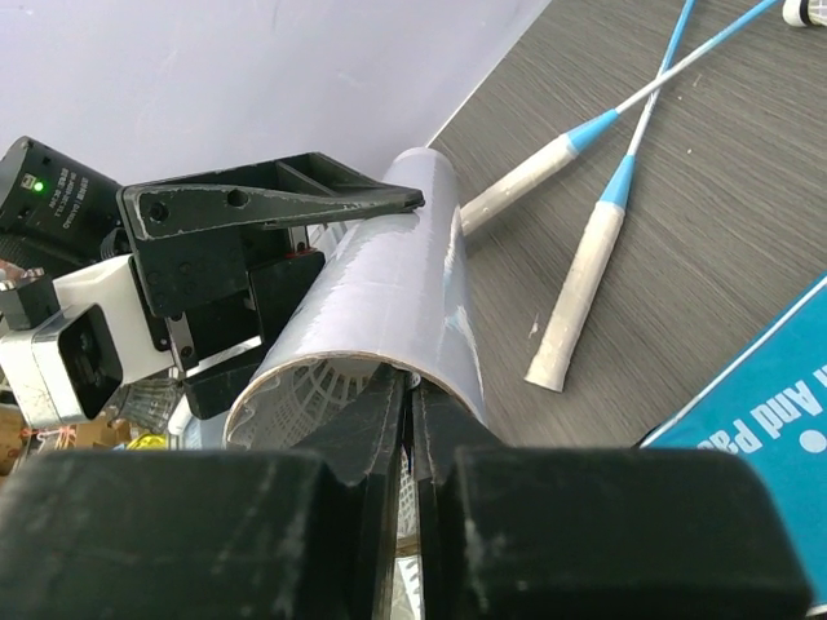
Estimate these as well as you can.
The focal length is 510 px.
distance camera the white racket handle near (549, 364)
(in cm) 39.5
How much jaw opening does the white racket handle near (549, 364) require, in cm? 2.4
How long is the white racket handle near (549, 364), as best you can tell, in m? 0.158
